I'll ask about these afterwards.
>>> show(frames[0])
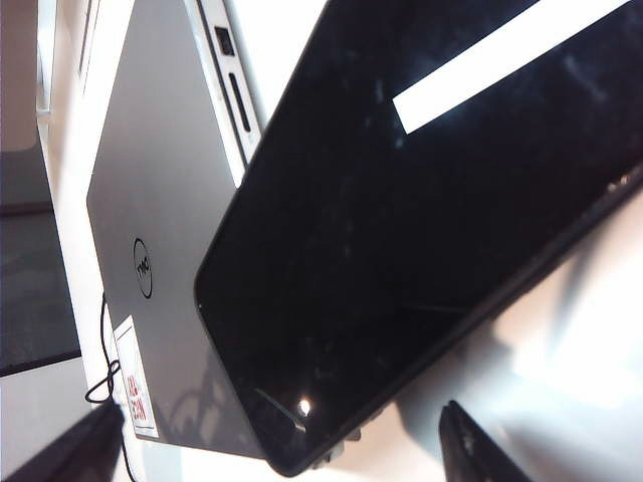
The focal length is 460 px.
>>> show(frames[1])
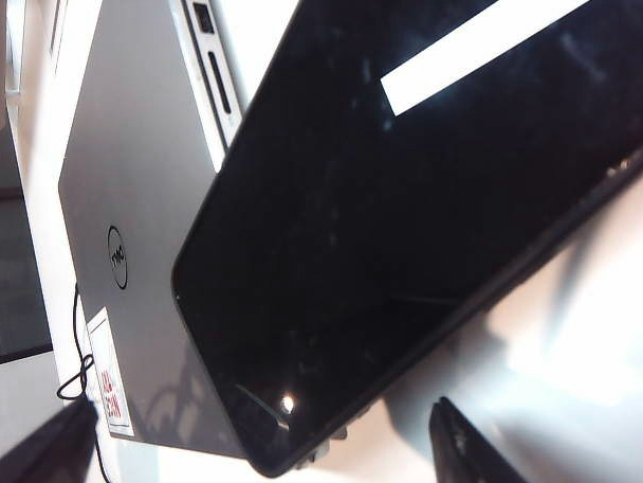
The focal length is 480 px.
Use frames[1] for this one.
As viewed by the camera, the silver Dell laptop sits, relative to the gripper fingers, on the left.
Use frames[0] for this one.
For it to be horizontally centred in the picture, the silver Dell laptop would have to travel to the right.
